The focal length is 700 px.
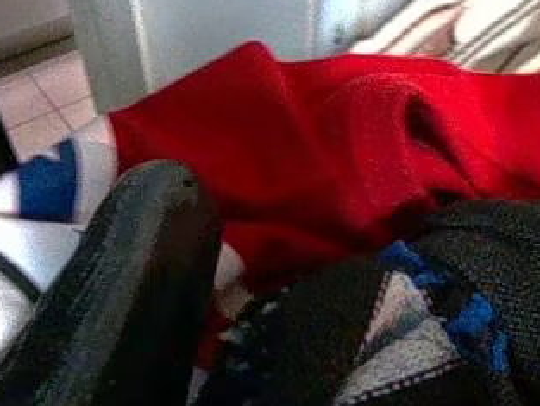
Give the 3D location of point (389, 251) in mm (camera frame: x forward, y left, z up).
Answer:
(93, -16, -7)

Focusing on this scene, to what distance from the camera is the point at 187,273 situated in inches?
3.49

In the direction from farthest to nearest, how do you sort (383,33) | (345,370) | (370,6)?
(370,6), (383,33), (345,370)

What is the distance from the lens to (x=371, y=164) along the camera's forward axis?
11.2 centimetres

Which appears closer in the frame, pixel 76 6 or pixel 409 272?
pixel 409 272

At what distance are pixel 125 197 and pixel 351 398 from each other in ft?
0.120

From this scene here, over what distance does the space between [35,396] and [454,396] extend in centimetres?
3.9

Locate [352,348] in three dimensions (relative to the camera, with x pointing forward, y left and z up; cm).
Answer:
(7.0, -0.8, -1.5)

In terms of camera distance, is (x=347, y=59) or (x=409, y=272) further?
(x=347, y=59)

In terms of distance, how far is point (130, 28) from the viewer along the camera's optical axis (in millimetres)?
340

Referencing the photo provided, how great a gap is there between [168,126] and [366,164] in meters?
0.038

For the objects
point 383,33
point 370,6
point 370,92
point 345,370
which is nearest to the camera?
point 345,370

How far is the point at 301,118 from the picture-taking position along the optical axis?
0.395 feet

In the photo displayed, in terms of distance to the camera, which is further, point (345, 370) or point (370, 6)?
point (370, 6)

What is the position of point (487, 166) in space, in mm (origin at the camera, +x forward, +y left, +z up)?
(122, -39, 6)

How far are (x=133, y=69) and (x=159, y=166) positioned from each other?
0.923 feet

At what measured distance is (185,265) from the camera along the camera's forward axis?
0.088 meters

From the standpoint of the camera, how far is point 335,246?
10.8 centimetres

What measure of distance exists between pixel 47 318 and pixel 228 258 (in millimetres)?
44

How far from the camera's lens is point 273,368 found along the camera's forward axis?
0.069 m

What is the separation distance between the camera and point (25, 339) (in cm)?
6.7

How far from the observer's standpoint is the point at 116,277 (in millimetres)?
71
